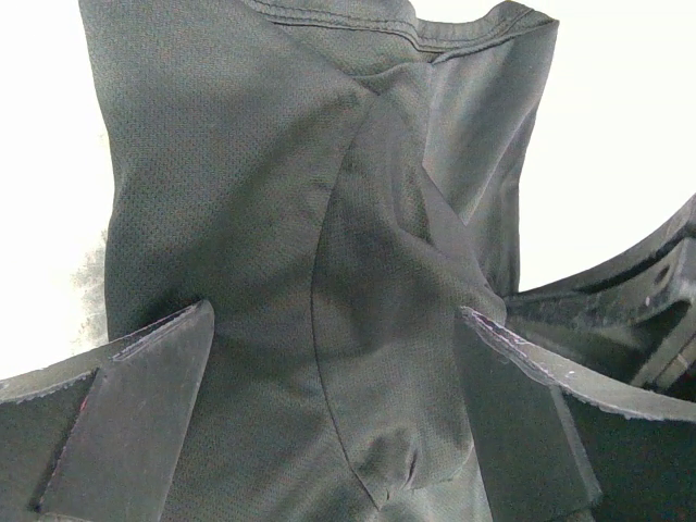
Report the depth value at the spot at (94, 427). (in cm) Digits only.
8.3

Answer this for the image: the spot at (567, 187) closer to the camera than the spot at (138, 475)?
no

Who's farther from the camera here, the spot at (82, 239) or the spot at (371, 481)?
spot at (371, 481)

How much is the distance from the spot at (82, 239) to the spot at (567, 187), in cm? Digits only.
27.3

For the spot at (39, 483) and the spot at (250, 90), whose distance to the camera is larger?
spot at (250, 90)

Estimate how far the spot at (138, 475) lies from the spot at (94, 427) in the physical scene. (in cm) Digits only.
2.5

